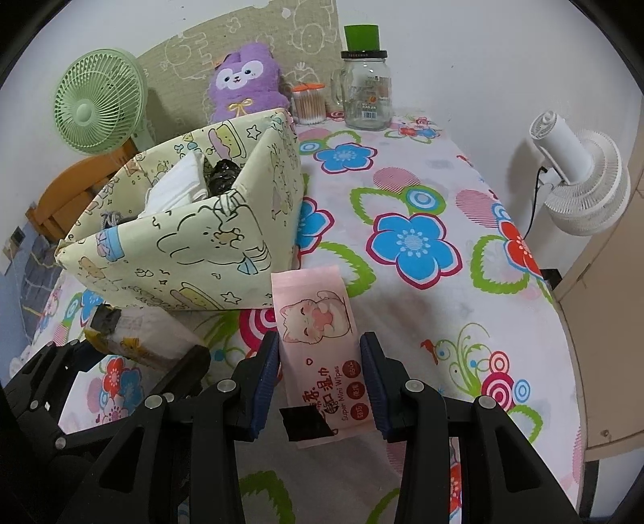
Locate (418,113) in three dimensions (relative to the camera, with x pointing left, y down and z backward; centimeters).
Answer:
(-20.2, -33.2, -39.9)

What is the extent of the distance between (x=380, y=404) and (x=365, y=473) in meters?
0.072

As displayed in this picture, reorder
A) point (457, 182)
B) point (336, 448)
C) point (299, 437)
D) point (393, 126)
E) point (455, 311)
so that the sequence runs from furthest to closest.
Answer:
point (393, 126)
point (457, 182)
point (455, 311)
point (336, 448)
point (299, 437)

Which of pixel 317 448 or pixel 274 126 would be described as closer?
pixel 317 448

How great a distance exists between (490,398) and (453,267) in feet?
0.435

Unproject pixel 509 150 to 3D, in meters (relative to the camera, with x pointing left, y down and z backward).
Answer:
(-0.494, -0.327, -0.444)

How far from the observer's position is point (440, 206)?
0.725 ft

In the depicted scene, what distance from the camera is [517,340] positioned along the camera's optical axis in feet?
0.433

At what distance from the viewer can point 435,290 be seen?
16.8 cm

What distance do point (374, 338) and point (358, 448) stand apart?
69 millimetres

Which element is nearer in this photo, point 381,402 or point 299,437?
point 381,402

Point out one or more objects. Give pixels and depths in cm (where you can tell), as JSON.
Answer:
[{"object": "basket", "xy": [193, 250], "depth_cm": 11.9}, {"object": "pink wipes pack", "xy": [317, 343], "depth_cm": 11.6}, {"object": "white fan", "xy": [580, 177]}, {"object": "cotton swab tub", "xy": [307, 102], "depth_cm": 36.7}, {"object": "purple plush", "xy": [241, 86], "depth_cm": 31.1}]

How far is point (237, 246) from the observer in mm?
119

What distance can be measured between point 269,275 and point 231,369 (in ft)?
0.238

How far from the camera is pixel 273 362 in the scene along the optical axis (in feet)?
0.333

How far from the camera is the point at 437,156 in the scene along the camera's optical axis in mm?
281

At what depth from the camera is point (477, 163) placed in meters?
0.496

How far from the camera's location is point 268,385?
8.8cm
